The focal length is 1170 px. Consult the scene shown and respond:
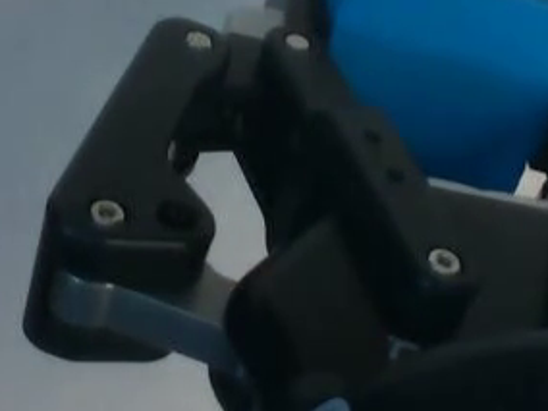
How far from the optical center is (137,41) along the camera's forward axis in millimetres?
364

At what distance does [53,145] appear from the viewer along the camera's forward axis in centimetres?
38.7

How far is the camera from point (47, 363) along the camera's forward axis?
447 mm

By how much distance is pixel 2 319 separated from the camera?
43.3 cm

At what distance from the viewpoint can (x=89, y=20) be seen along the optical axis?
1.180ft

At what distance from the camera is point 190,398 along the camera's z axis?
1.507 ft
